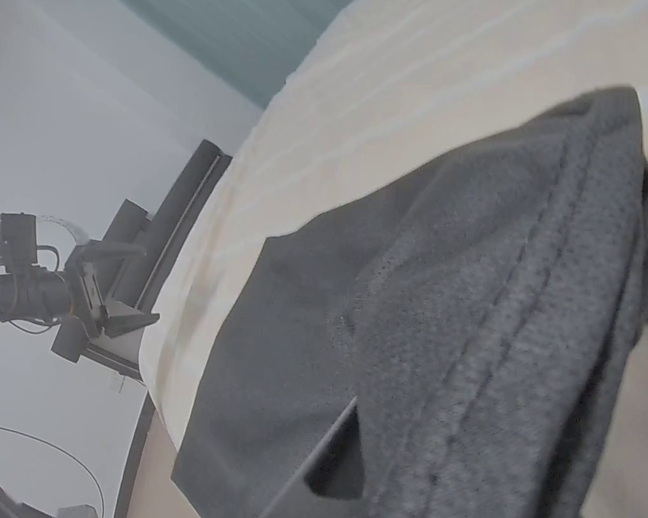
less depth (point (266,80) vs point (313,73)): Point (313,73)
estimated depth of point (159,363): 51.6 cm
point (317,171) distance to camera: 32.8 cm
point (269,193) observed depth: 43.0 cm
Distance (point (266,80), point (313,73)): 170.8 cm
